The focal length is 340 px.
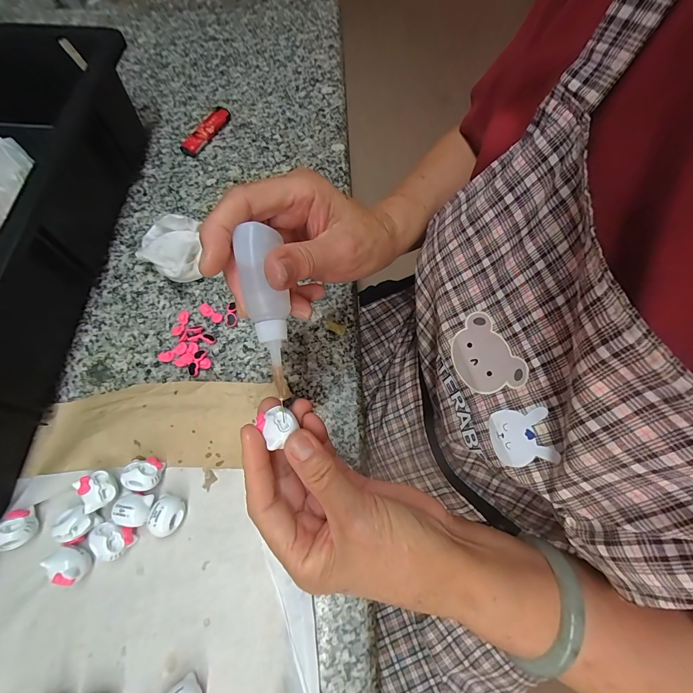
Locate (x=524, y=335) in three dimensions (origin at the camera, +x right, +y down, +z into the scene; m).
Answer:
(0.102, -0.006, 0.194)

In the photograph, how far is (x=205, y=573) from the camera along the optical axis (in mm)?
237

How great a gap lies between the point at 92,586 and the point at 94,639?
0.031 meters

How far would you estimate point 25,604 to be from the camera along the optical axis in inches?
9.00

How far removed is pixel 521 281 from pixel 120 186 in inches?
15.61

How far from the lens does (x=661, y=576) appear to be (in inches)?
5.61

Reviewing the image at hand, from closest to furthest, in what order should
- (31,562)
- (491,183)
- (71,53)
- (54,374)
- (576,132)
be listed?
1. (576,132)
2. (491,183)
3. (31,562)
4. (54,374)
5. (71,53)

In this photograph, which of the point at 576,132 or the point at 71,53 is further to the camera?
the point at 71,53

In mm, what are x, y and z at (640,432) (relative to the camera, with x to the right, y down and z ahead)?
(119, 35, 137)

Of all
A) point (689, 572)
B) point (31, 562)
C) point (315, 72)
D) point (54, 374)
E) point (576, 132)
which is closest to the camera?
point (689, 572)

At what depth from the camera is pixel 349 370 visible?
29.6 cm

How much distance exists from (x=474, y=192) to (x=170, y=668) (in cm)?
36.3

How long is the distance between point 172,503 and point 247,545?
0.061 meters

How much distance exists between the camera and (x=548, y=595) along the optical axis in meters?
0.179

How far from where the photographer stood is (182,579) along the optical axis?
236 millimetres

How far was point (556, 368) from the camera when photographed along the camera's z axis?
0.180 m

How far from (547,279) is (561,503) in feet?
0.387

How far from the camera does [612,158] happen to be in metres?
0.147

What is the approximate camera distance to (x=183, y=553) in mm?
242

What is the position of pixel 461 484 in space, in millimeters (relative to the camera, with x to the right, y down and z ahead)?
(114, 136, 337)

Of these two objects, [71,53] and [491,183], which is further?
[71,53]

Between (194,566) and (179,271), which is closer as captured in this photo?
(194,566)

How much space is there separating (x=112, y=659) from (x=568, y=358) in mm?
332
